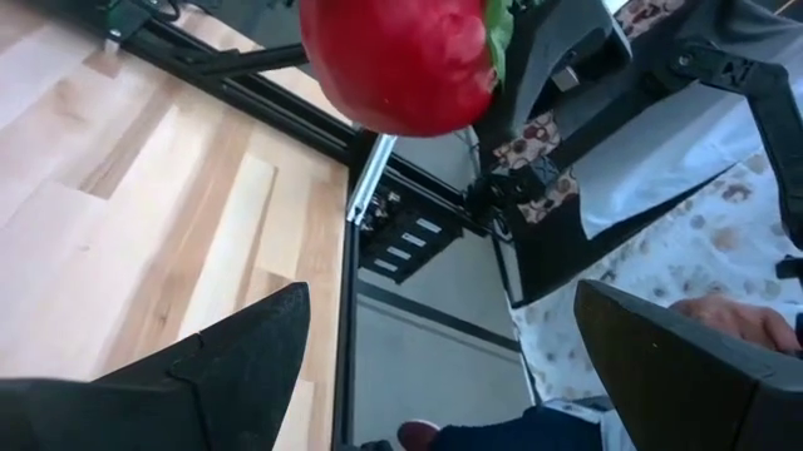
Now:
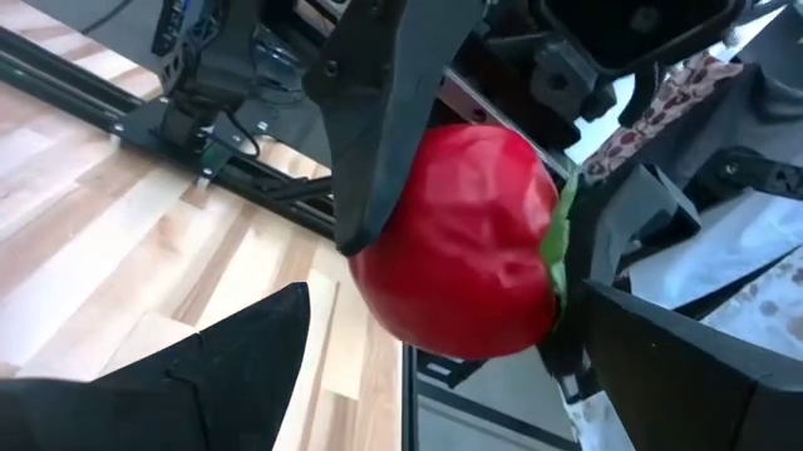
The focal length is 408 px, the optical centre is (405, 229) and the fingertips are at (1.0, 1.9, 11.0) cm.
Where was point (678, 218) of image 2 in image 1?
[610, 42]
